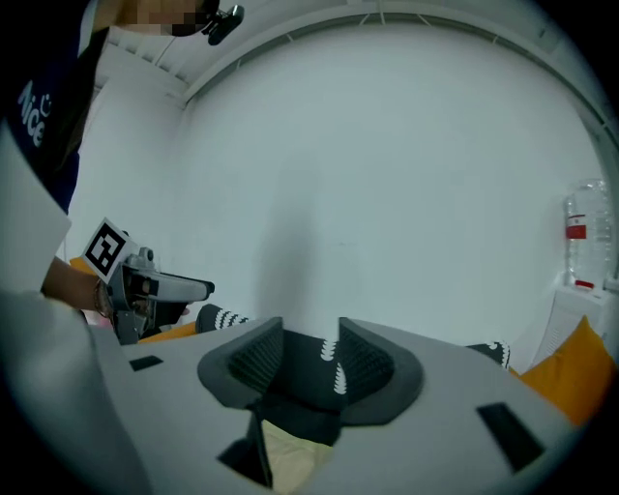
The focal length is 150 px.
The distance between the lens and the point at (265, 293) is 24.3 inches.
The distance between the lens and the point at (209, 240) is 30.6 inches.
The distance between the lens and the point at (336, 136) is 19.7 inches.
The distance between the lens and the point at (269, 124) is 24.5 inches.
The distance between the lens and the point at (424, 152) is 15.2 inches.
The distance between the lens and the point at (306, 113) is 21.5 inches.
